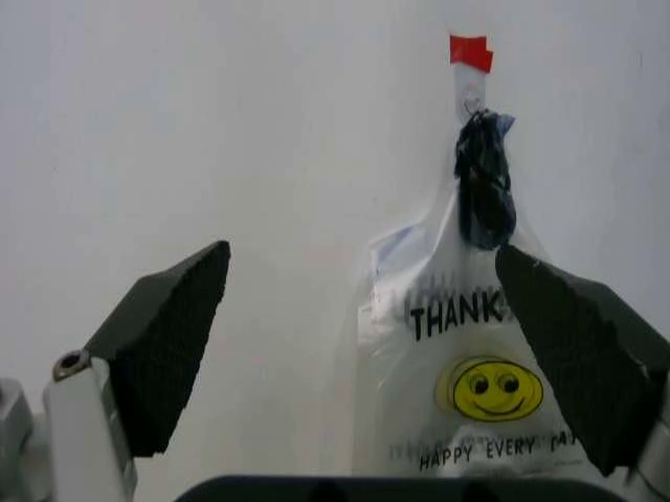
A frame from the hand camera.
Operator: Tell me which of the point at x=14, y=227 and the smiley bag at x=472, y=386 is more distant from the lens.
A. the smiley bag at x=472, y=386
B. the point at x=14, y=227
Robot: A.
